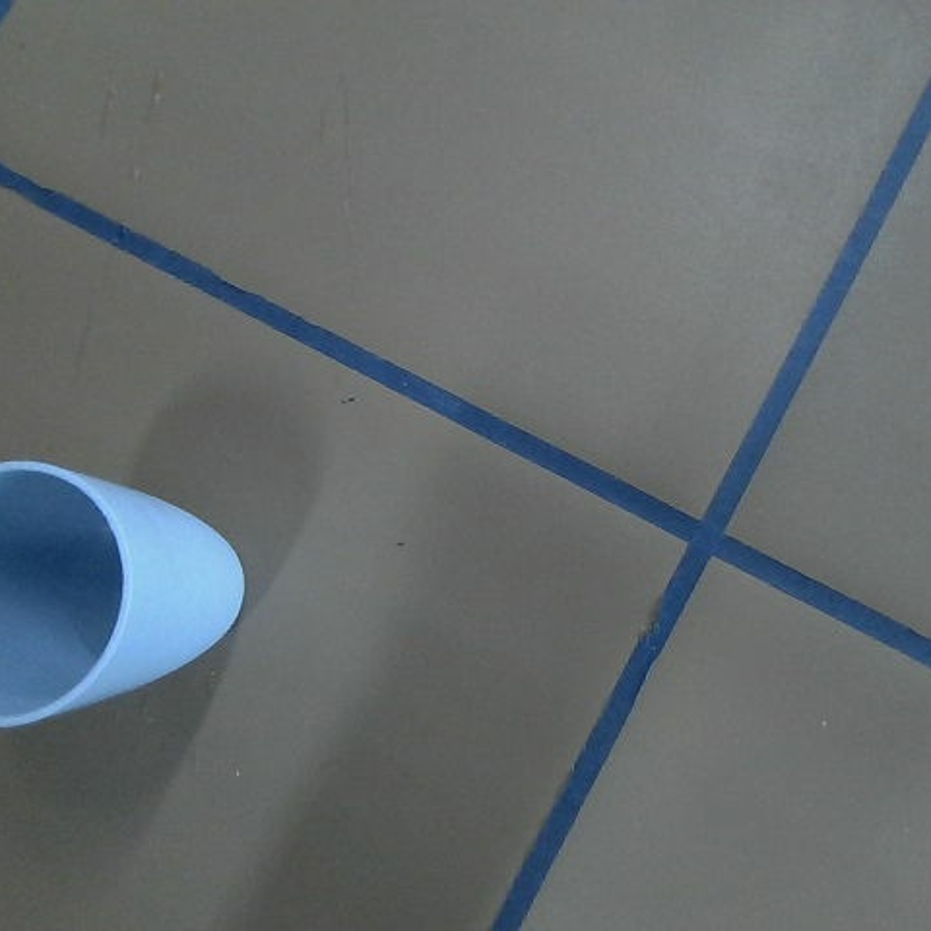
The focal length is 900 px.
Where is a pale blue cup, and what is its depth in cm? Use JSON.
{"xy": [99, 586], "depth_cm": 36.3}
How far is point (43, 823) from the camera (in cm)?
36.1
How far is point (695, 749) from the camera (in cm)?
34.7
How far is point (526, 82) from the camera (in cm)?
39.0
